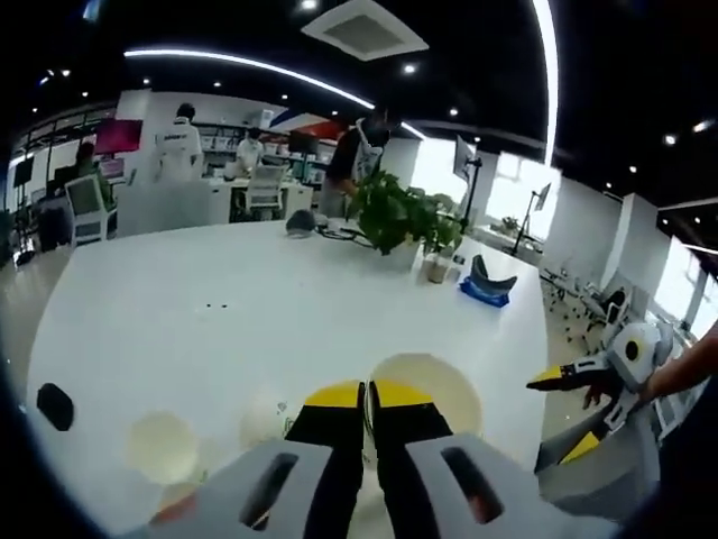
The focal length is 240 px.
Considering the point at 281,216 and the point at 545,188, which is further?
the point at 281,216

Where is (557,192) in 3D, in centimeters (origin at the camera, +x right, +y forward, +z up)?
(415.2, 367.8, 165.2)

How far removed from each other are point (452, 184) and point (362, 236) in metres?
4.77

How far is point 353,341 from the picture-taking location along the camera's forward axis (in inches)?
16.41

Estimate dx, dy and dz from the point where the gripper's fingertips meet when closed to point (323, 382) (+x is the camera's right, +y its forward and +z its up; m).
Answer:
(-0.057, 0.192, -0.115)

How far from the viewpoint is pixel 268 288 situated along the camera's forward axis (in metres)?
0.53

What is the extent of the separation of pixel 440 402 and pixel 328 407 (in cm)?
6.8

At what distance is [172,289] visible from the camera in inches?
16.08

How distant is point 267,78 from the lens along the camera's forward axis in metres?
3.21

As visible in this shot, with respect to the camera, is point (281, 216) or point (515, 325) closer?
point (515, 325)

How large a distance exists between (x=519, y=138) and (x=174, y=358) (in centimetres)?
553.1

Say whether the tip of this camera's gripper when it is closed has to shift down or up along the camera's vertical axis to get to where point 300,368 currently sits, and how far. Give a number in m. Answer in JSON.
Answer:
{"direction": "down", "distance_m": 0.101}

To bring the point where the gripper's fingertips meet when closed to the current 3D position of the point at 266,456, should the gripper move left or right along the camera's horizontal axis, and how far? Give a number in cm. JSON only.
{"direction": "left", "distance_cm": 2.6}

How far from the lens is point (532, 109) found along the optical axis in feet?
8.37

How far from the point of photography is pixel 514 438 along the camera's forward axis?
239 mm

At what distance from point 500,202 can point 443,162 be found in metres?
1.66

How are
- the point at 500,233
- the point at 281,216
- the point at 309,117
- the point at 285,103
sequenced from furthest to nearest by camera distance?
the point at 309,117 > the point at 285,103 > the point at 500,233 > the point at 281,216

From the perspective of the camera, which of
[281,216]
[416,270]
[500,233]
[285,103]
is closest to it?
[416,270]

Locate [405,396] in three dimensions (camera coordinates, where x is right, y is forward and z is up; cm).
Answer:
(1.7, 8.9, -5.4)

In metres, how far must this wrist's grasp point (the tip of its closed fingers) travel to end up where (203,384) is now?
0.27

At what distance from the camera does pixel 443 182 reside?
16.832ft

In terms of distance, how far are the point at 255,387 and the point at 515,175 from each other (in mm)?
5816

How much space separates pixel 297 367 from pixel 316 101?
598.9 centimetres

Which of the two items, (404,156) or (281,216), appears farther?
(404,156)

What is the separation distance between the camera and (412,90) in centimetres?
343.0

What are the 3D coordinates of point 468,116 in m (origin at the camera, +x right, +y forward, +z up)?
(2.117, 3.782, 3.120)

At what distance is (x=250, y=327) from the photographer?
1.267 feet
